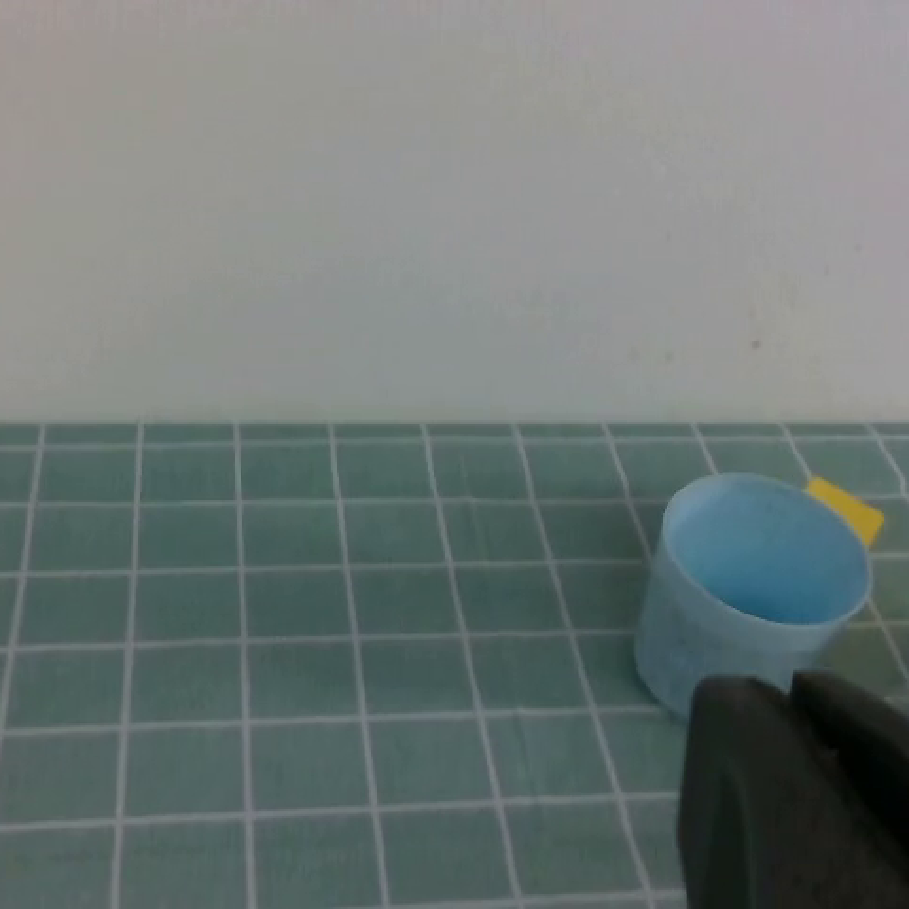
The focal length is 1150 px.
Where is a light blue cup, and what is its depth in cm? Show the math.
Pixel: (747, 591)
Opposite edges: (651, 693), (813, 496)
Apparent span = √((813 - 651)² + (693 - 496)²) = 255 px
True span ≈ 10.6 cm
Depth = focal length · true span / apparent span = 1150 · 10.6 / 255 = 47.8 cm
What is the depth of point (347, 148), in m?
0.50
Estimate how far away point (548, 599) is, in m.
0.53
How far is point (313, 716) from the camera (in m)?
0.47
